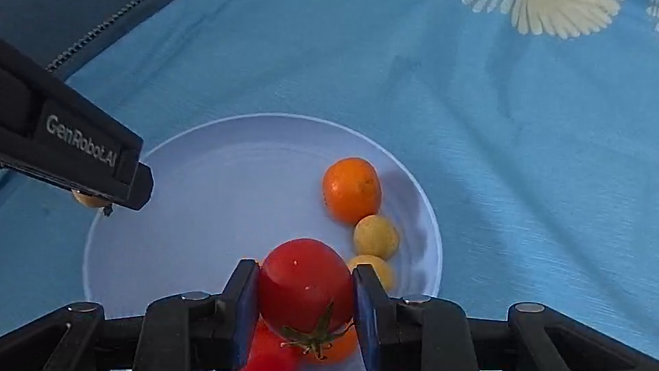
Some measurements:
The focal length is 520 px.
**Question:** Give the depth of the orange fruit at [352, 185] relative to the camera. (in inches) No need to be exact. Spell it out.
**Answer:** eleven inches

**Question:** Does the orange fruit at [352, 185] measure wider than 2.3 inches across? Return a boolean.
**Answer:** false

**Question:** Which one is farther, camera-wise: the plate or the small yellow fruit at [375, 234]?
**Answer:** the plate

**Question:** What's the length of the vector from the small yellow fruit at [375, 234] to the plate at [238, 185] (inches)? No need to be exact. Spell it out.
**Answer:** four inches

